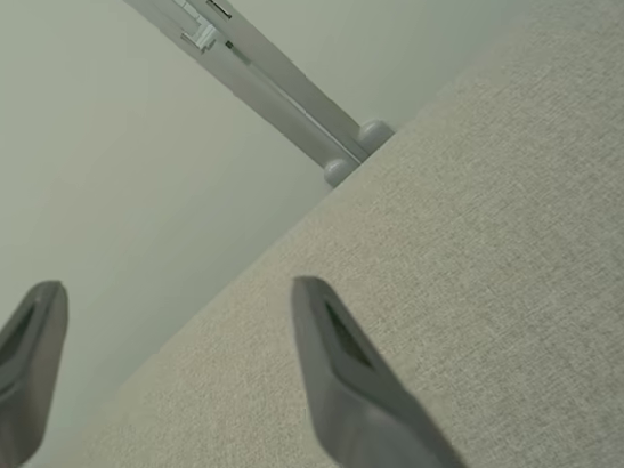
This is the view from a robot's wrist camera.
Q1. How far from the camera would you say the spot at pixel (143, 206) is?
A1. 73.2 cm

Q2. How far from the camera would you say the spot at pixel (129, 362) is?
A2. 85.9 cm

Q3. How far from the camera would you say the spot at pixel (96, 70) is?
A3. 64.0 cm

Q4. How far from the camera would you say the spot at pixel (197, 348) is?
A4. 44.6 cm

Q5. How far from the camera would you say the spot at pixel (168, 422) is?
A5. 40.3 cm

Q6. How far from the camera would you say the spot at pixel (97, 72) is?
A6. 64.2 cm

